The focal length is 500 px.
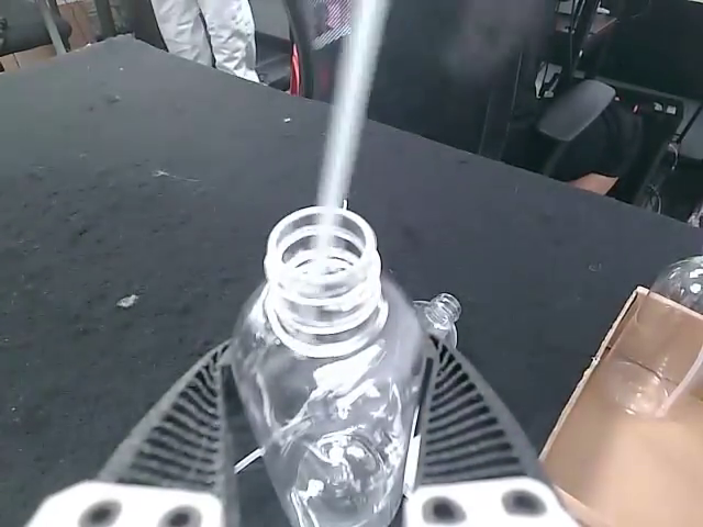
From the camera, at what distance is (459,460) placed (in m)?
0.086

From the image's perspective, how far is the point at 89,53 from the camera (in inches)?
25.35

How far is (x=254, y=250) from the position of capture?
0.371m

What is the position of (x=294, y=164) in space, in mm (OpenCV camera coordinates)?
(-47, -86, 457)

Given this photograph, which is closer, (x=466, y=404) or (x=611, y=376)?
(x=466, y=404)

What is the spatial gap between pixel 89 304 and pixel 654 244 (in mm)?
410

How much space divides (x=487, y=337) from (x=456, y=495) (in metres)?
0.255

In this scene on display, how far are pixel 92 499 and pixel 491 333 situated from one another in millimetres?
280

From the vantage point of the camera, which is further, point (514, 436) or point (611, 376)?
point (611, 376)

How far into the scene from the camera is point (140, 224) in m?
0.393

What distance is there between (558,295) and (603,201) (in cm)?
13.0

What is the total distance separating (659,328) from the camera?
295 millimetres

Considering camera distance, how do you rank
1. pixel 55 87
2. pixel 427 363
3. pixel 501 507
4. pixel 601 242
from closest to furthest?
pixel 501 507
pixel 427 363
pixel 601 242
pixel 55 87

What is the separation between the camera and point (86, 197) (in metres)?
0.420

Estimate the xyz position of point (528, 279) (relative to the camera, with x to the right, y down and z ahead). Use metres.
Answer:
(0.130, 0.016, 0.355)

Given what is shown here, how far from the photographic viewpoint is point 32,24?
1381 millimetres

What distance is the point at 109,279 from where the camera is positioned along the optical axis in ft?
1.140

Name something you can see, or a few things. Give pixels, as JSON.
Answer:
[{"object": "bottle", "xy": [324, 280]}]
